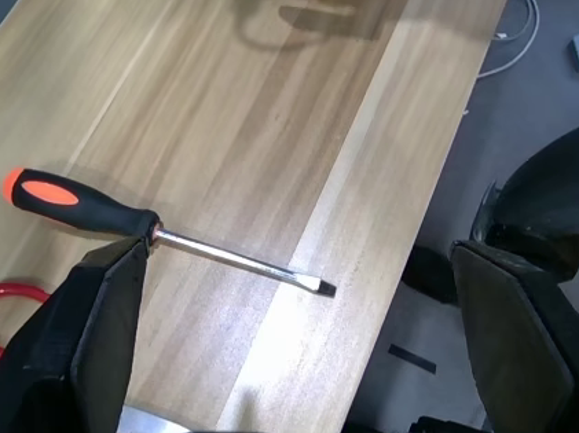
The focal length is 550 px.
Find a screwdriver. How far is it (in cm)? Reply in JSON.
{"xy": [61, 200], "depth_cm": 27.8}
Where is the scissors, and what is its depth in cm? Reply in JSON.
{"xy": [143, 426], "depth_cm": 25.0}
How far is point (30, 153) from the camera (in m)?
0.31
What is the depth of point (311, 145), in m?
0.30
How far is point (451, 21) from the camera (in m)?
0.32
